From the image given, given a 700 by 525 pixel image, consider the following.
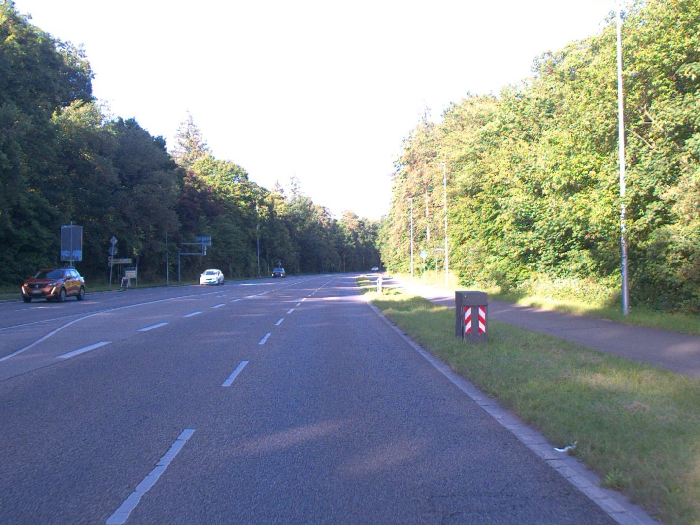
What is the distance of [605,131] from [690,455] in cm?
1701

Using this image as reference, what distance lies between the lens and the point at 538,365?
12.7m

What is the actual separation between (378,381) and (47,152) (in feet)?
152

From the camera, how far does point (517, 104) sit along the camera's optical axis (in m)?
51.2

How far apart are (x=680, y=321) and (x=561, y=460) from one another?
12877 millimetres

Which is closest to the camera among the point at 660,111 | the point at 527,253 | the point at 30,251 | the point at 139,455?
the point at 139,455

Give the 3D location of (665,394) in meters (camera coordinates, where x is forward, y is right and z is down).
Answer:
(9.67, 3.80, 1.52)

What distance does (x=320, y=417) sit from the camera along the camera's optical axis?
8.45 meters

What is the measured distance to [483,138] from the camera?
53.1 meters

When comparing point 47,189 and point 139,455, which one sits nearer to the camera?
point 139,455

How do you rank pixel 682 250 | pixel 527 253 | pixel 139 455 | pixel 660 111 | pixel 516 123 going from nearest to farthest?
pixel 139 455 → pixel 682 250 → pixel 660 111 → pixel 527 253 → pixel 516 123

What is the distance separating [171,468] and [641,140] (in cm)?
1815

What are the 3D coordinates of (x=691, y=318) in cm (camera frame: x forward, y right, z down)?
(1830, 778, 123)

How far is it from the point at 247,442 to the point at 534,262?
31234 mm

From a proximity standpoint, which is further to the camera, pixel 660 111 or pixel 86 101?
pixel 86 101

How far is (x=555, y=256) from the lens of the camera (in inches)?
1395

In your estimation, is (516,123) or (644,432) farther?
(516,123)

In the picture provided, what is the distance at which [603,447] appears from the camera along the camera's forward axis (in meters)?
6.71

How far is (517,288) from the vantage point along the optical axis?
36443 mm

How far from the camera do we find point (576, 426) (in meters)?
7.51

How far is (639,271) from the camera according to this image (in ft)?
84.7

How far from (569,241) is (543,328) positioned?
13.6 meters

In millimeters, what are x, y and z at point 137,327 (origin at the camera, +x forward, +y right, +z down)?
(21162, -5704, 1651)
